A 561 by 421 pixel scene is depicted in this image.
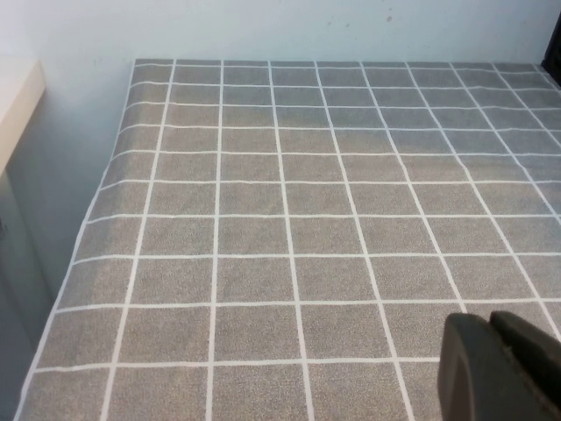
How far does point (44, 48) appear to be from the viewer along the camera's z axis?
529mm

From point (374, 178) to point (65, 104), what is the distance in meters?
0.35

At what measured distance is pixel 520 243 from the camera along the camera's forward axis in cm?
37.2

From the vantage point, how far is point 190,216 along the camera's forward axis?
0.37m

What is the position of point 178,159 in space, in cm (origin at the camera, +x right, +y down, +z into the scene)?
(-7.8, -4.6, 42.0)

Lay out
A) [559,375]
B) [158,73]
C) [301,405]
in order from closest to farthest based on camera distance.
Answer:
[559,375] → [301,405] → [158,73]

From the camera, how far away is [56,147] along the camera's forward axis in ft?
1.97

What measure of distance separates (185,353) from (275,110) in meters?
0.27

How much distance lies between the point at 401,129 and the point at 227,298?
0.839 feet

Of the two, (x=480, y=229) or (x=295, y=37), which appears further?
(x=295, y=37)

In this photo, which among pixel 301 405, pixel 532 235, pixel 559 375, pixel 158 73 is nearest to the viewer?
pixel 559 375

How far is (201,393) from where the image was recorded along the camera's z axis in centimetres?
26.7

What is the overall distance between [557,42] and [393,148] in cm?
28.1

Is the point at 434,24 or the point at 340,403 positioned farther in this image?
the point at 434,24

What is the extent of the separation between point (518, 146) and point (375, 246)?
0.20 m

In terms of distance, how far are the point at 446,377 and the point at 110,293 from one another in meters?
0.24

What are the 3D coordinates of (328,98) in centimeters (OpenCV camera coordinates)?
(5.0, -11.6, 51.8)

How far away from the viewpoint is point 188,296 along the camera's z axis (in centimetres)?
31.4

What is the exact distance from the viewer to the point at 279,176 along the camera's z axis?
1.356 feet

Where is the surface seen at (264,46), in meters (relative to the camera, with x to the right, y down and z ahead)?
(-0.014, -0.179, 0.557)

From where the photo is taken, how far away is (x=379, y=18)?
557 mm

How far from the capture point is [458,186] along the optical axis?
0.42 meters
